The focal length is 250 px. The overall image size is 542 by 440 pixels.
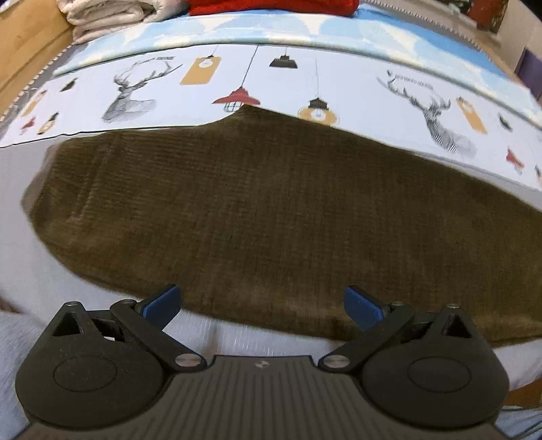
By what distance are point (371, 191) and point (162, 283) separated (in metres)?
0.259

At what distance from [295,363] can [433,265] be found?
26.8 cm

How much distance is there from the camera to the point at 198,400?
46mm

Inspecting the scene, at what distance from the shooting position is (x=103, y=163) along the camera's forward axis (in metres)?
0.284

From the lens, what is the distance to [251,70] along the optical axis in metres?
0.438

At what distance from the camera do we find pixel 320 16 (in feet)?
1.912

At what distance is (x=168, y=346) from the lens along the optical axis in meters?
0.067

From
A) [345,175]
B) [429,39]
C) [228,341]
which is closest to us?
[228,341]

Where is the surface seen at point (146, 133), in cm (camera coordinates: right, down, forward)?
(-16.8, -13.1, 31.2)

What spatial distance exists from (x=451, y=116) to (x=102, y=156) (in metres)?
0.644

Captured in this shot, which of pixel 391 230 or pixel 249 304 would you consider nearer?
pixel 249 304

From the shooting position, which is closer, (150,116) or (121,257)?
(121,257)

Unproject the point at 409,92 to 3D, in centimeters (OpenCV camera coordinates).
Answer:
(30.6, -28.7, 42.1)

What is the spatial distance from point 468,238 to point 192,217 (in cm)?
36.0

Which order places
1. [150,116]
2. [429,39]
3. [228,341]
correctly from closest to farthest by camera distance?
[228,341]
[150,116]
[429,39]

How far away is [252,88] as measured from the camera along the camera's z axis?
0.408 meters

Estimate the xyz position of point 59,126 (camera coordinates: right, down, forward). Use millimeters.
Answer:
(-471, -230, 399)

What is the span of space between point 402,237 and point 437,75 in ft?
1.840

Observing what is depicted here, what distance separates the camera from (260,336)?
0.767 ft

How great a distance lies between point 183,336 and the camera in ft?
0.761

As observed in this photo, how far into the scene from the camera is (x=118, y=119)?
15.16 inches

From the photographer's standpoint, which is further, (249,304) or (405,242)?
(405,242)

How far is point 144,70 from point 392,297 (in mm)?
652
